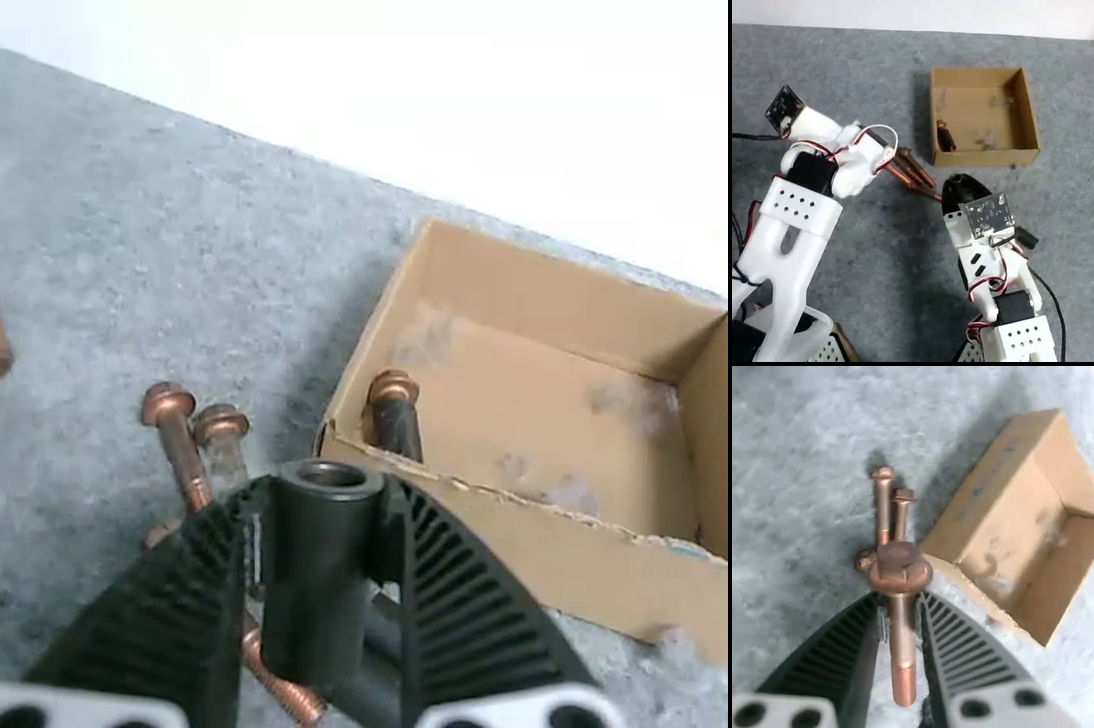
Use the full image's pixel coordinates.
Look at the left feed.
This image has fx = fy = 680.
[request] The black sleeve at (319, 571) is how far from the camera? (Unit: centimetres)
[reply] 11.2 cm.
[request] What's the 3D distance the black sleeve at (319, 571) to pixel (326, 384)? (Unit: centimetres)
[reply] 18.4 cm.
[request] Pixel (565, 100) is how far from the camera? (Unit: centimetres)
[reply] 40.3 cm.
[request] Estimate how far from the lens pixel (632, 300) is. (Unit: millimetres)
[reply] 322 mm.
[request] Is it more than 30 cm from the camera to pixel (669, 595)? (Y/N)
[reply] N.
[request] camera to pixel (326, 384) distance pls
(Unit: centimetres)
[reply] 29.4 cm.
